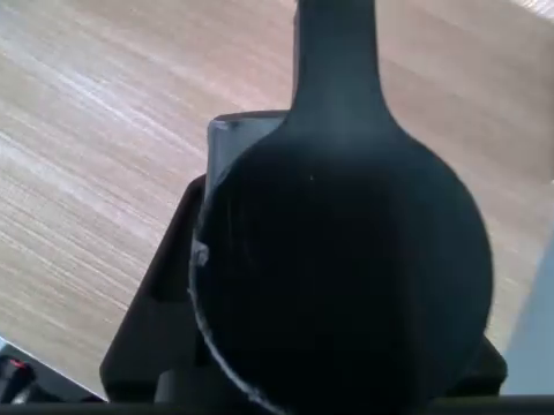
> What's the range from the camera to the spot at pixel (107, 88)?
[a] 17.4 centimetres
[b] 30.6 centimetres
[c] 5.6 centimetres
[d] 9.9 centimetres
b
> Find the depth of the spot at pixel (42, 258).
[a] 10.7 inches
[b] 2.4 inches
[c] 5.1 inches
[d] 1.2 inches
a
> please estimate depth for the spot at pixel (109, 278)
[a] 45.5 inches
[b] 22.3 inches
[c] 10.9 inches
c
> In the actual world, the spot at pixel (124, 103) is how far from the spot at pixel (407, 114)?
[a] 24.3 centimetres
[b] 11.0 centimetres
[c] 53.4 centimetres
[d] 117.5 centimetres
a
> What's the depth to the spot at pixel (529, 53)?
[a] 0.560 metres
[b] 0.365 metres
b
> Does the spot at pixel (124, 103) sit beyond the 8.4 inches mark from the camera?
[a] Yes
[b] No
a
